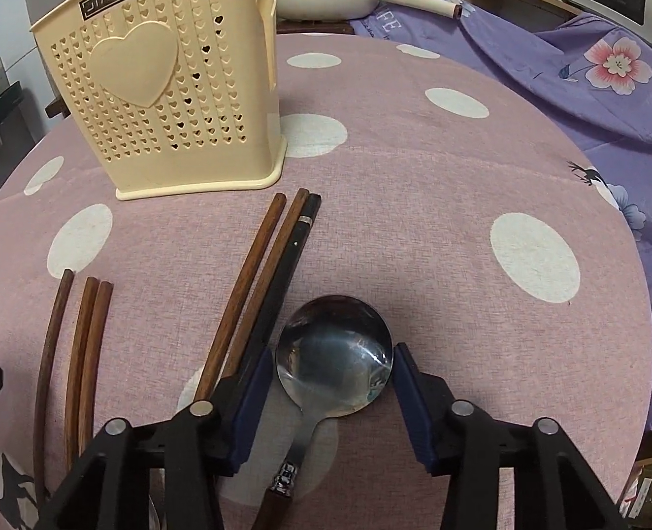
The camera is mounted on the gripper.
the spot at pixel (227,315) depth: 133 millimetres.
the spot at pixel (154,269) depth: 153 millimetres.
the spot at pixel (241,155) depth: 167 millimetres.
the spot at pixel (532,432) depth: 60 millimetres.
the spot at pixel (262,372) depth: 102 millimetres.
